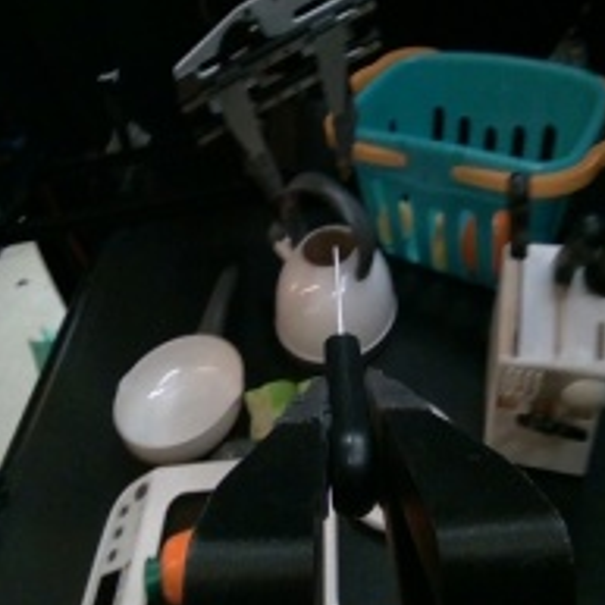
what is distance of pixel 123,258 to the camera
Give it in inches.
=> 26.4 inches
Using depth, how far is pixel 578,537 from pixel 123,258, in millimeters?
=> 577 millimeters
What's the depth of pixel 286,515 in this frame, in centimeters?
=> 7.9 centimeters
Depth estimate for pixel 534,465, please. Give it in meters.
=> 0.350 meters
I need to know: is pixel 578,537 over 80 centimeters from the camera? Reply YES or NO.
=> NO
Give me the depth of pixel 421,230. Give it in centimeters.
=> 47.6 centimeters
